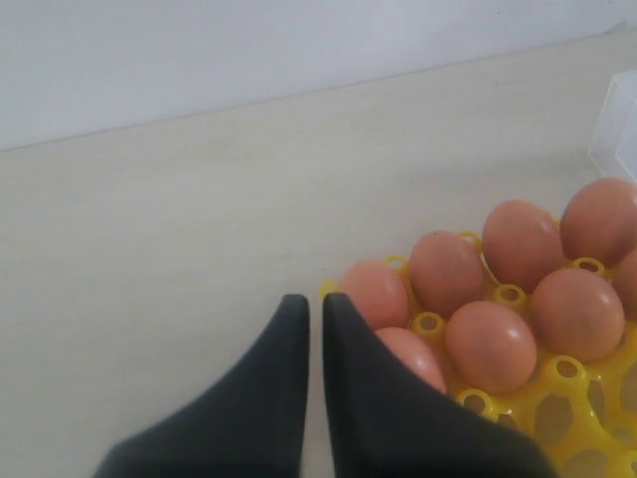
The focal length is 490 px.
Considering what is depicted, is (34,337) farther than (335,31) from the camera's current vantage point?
No

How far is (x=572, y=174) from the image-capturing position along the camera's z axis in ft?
1.13

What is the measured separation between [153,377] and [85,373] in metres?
0.04

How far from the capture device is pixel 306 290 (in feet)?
0.98

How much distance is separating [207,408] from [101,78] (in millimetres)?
467

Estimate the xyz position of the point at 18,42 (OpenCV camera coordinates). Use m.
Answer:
(-0.262, -0.153, 0.434)

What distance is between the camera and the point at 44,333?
0.30 metres

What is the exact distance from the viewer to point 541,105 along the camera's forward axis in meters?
0.42

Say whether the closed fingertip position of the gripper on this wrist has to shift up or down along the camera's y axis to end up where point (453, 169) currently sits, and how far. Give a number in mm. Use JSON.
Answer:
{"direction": "up", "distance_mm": 67}

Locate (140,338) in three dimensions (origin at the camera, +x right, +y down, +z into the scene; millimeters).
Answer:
(-102, 70, 286)

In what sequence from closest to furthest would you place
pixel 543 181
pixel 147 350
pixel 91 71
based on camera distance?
pixel 147 350 < pixel 543 181 < pixel 91 71

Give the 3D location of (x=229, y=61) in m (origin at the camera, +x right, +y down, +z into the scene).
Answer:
(-0.084, -0.150, 0.475)

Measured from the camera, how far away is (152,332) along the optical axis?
0.944ft

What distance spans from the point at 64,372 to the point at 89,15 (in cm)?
30.9

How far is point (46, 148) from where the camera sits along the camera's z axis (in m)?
0.48

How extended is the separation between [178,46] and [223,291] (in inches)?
10.42

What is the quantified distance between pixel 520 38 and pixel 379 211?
0.29m

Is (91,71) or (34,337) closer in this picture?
(34,337)

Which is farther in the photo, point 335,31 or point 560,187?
point 335,31

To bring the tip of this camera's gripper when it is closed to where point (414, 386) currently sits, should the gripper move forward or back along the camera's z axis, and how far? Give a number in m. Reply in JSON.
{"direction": "back", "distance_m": 0.045}

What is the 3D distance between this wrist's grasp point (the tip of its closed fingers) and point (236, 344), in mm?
168

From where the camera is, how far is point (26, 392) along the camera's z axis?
269 millimetres

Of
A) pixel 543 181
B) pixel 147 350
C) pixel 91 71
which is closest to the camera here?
pixel 147 350

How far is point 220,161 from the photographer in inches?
16.61

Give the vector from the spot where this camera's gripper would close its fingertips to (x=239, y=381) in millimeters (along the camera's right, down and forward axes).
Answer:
(-14, -6, -44)

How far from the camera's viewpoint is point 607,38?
49.2 centimetres

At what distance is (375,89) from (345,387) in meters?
0.44
